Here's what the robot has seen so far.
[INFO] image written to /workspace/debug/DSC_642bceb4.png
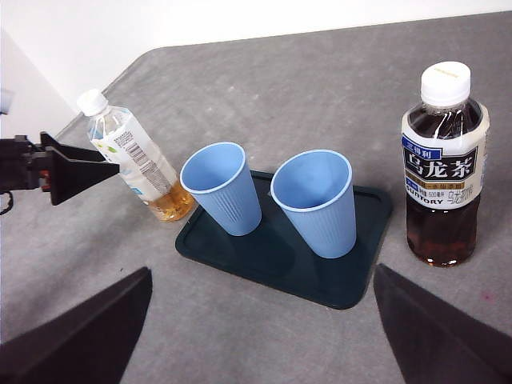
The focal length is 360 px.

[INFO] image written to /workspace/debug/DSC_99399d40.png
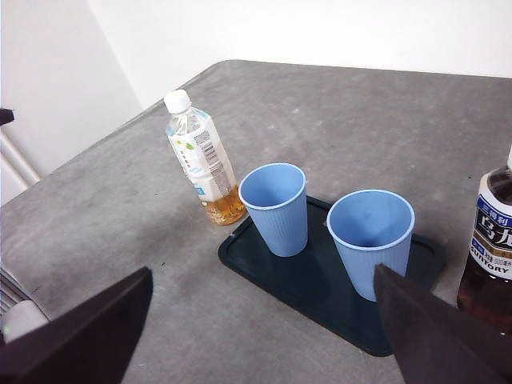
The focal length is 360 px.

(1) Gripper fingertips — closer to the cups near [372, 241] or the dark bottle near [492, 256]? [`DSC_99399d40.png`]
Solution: the dark bottle
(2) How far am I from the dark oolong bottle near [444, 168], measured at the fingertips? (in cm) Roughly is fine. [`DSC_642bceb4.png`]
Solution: Roughly 20 centimeters.
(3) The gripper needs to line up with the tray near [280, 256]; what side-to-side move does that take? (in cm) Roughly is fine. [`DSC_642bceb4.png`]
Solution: Approximately 2 centimeters to the right.
